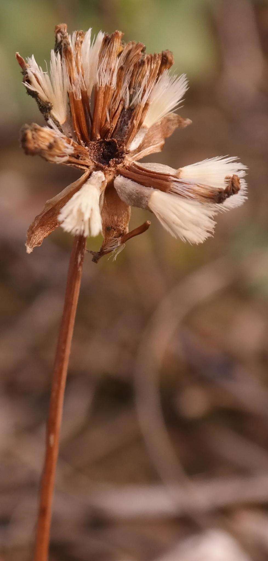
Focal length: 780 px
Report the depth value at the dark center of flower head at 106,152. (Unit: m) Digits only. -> 0.068
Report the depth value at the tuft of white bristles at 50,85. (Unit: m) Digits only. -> 0.068
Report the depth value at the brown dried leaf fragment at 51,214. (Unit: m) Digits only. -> 0.068
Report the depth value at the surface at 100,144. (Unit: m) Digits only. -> 0.069
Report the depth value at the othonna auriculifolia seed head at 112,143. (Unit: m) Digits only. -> 0.069
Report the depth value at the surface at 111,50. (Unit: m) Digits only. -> 0.070
